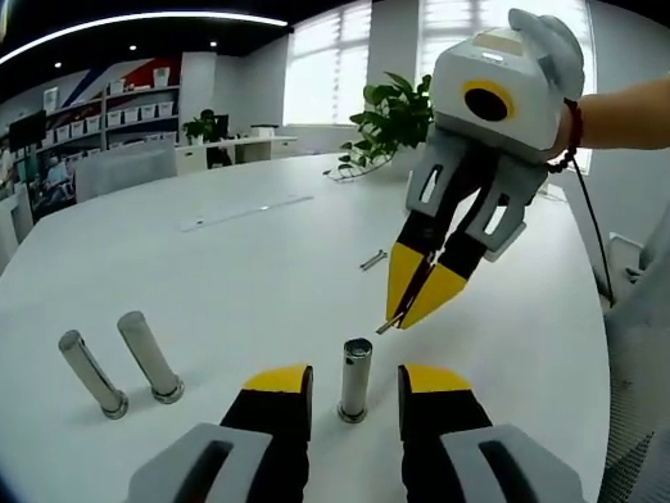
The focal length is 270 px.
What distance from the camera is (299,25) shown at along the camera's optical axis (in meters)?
3.202

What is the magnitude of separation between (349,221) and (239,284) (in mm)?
238

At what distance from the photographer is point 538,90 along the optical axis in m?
0.077

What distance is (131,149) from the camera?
0.744 metres

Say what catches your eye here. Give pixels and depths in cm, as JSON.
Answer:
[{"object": "thin cotter pin", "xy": [388, 323], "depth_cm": 16.0}, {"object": "spare cotter pin", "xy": [372, 261], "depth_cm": 32.7}]

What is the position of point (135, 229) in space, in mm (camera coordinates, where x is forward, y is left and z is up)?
(405, 372, 40)

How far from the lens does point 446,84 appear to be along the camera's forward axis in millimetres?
107

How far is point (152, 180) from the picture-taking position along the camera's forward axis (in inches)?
32.40

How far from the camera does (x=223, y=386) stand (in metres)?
0.161

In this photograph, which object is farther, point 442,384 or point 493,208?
point 493,208

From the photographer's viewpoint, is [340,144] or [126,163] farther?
[340,144]

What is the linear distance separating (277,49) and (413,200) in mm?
5002

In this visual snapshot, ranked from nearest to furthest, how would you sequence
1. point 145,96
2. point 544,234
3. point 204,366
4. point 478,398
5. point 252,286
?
1. point 478,398
2. point 204,366
3. point 252,286
4. point 544,234
5. point 145,96

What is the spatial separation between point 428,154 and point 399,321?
106mm

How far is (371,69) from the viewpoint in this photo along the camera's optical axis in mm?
2545

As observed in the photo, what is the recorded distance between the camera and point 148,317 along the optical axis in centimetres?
21.2

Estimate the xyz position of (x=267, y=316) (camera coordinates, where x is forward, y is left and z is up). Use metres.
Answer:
(0.233, 0.060, -0.057)

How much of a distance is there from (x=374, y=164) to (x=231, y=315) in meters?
0.713
